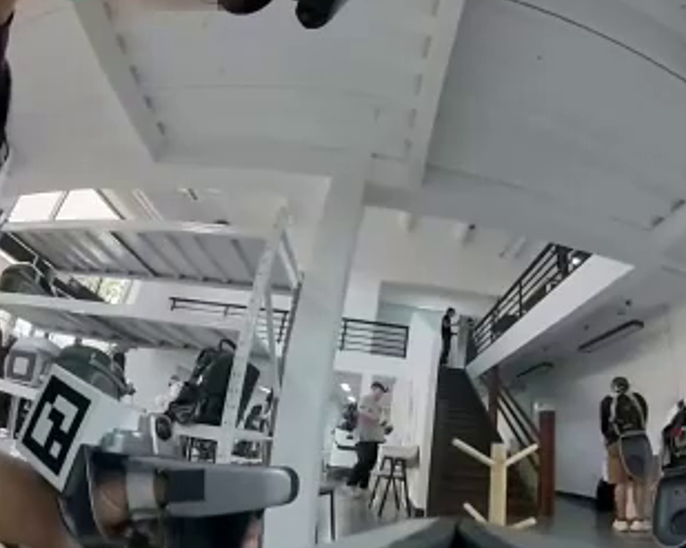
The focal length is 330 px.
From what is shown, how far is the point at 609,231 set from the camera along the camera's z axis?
2.210m

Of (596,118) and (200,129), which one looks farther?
(200,129)

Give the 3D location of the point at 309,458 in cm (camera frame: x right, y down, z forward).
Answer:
(-21.9, 93.0, 161.6)

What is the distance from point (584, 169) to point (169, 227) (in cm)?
258.8

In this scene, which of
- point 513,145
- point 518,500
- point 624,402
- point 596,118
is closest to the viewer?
point 596,118

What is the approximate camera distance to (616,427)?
2.336 m

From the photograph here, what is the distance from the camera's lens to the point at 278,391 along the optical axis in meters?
1.845

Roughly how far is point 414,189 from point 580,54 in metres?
1.359

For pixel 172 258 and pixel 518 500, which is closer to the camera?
pixel 172 258

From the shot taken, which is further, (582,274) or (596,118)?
(582,274)

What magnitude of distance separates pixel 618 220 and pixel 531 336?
2.454 m

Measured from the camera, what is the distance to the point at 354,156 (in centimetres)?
252.7

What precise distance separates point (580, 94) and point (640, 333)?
3.612 m

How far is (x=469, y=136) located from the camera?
2143mm

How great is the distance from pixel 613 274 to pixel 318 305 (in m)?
2.754

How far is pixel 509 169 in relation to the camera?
2253mm

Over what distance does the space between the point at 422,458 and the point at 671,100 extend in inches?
153.37

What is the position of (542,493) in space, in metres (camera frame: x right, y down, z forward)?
(2.196, 2.530, 2.830)

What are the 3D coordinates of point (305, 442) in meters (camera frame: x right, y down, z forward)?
(-0.236, 0.858, 1.656)

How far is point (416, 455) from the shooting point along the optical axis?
134.53 inches

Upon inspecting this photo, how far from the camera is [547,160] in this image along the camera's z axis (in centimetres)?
206.4

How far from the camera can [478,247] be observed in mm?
7379

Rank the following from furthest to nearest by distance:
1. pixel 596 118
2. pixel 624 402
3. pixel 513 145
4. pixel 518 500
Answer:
pixel 518 500
pixel 624 402
pixel 513 145
pixel 596 118
